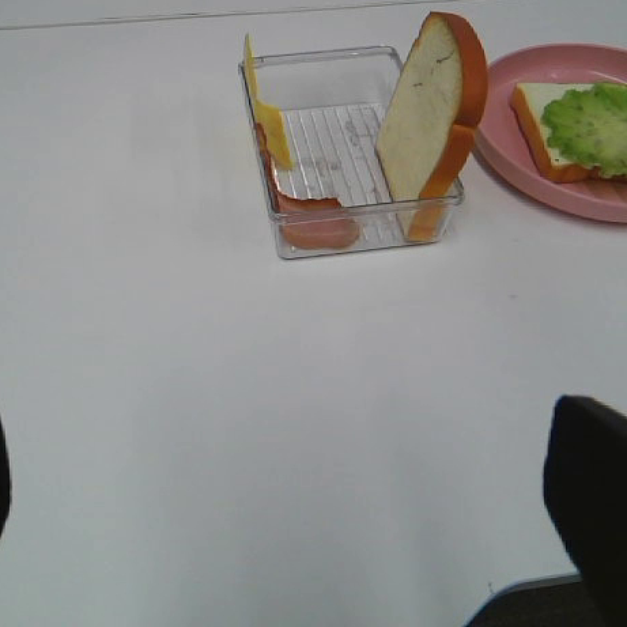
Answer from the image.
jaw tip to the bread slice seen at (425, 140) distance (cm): 37.0
